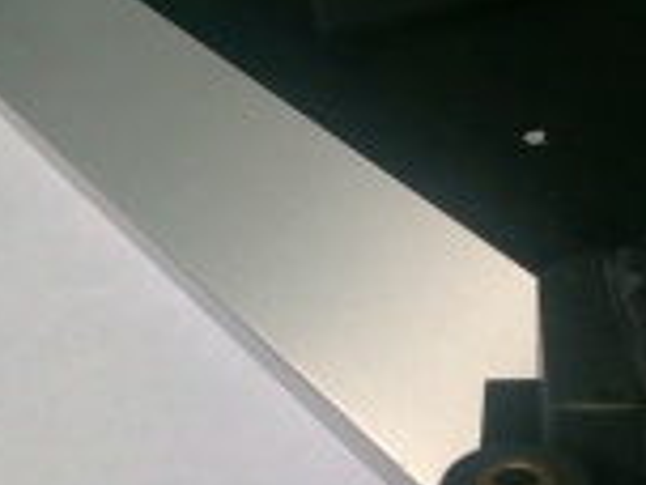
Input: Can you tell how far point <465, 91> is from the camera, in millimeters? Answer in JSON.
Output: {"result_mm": 129}
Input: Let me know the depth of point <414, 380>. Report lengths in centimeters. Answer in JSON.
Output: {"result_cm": 10.4}
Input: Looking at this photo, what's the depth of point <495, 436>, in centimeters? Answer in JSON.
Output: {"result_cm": 8.0}
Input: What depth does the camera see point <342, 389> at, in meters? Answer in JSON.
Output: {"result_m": 0.124}
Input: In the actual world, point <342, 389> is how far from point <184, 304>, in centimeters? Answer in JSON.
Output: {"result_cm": 3.4}
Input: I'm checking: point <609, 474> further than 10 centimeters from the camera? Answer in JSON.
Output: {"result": false}
